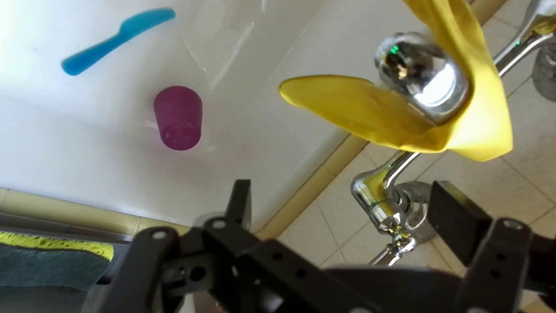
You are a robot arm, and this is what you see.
Ranking the point at (x=329, y=235) and the point at (x=451, y=303) by depth, the farther comes out as the point at (x=329, y=235).
In camera coordinates, the point at (x=431, y=239) has a depth of 37 centimetres.
Measured from the camera, the point at (x=44, y=129) is 45 centimetres away.
The camera depth at the point at (x=431, y=131) is 19 centimetres.
distance from the point at (x=451, y=303) to the point at (x=329, y=235) is roughly 40 centimetres
The point at (x=402, y=244) has a depth from the camera of 28 centimetres.
The point at (x=41, y=110) appears at a camera distance of 46 centimetres.
